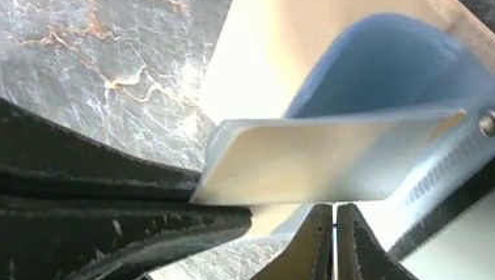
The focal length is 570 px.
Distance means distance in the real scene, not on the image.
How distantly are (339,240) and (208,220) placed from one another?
3.5 cm

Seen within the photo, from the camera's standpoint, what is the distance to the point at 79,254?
0.341ft

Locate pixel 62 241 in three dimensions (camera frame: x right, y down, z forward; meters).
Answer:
(-0.031, 0.017, 0.102)

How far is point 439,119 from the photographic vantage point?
116 mm

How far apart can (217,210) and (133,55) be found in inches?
4.85

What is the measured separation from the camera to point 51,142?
0.109m

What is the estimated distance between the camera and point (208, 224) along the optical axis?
0.445 feet

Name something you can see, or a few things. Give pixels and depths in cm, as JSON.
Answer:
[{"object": "thin gold card", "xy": [298, 163], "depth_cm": 12.4}]

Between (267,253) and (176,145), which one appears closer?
(267,253)

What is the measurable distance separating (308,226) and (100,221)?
0.042 m

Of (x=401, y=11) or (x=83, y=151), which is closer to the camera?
(x=83, y=151)

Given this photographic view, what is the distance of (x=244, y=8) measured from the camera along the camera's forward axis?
7.15 inches

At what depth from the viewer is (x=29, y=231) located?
0.097 metres

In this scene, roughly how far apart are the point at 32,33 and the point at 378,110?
0.238 m

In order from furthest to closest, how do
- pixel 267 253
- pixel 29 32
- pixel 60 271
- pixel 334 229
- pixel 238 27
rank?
pixel 29 32 > pixel 267 253 > pixel 238 27 > pixel 334 229 > pixel 60 271

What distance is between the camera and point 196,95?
0.221m

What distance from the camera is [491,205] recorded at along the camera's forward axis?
0.437 ft

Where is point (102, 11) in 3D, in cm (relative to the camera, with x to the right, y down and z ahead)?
(-5.9, -5.4, 24.9)
